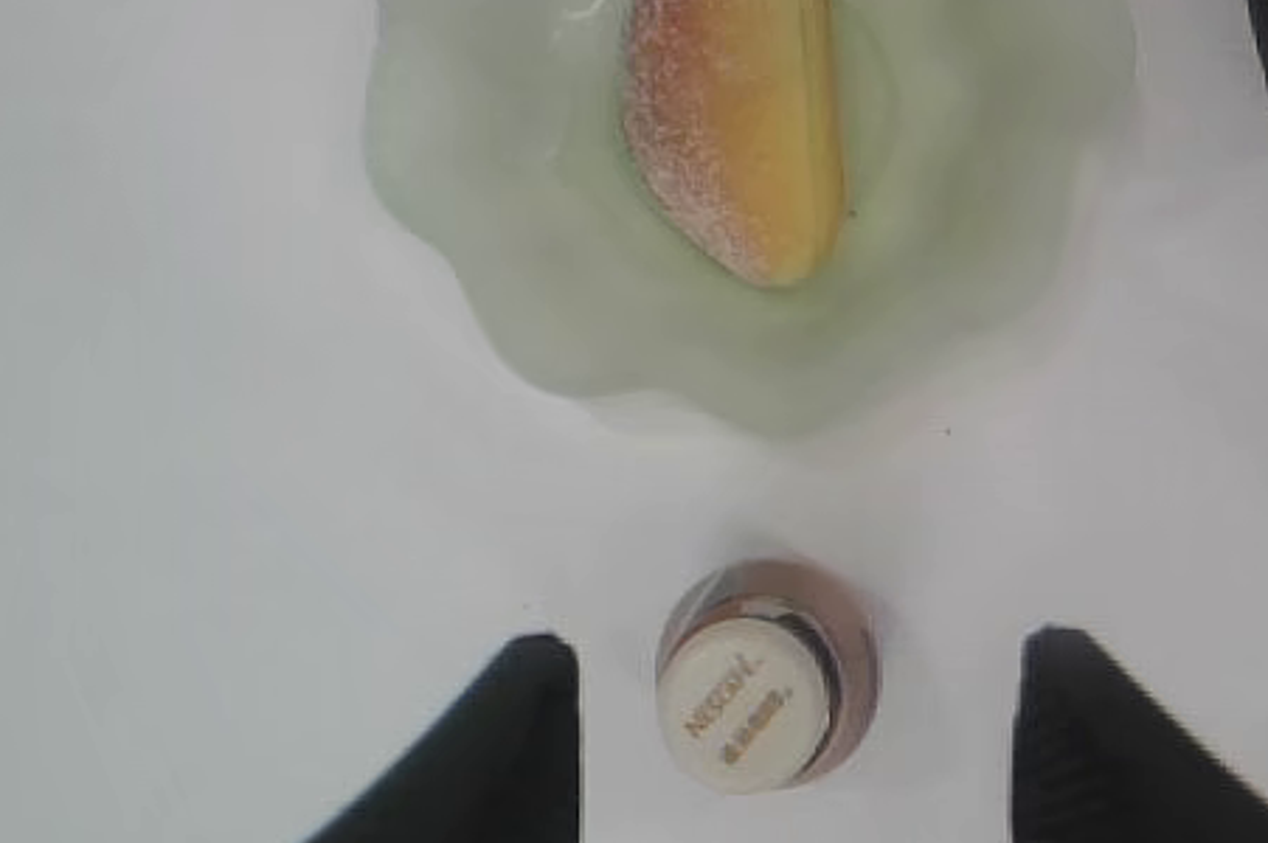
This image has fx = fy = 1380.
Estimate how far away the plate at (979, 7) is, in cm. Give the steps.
True span ≈ 21.5 cm
Opposite edges: (372, 85), (1128, 85)
Span in the image = 1128 - 372 = 756 px
Depth = focal length * true span / span in the image = 1380 * 21.5 / 756 = 39.2 cm
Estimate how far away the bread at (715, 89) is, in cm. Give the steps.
True span ≈ 5.9 cm
Opposite edges: (626, 97), (833, 79)
Span in the image = sqrt((833 - 626)^2 + (97 - 79)^2) = 208 px
Depth = focal length * true span / span in the image = 1380 * 5.9 / 208 = 39.1 cm
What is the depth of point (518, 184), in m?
0.42
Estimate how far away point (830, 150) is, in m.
0.40
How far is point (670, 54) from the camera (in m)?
0.39
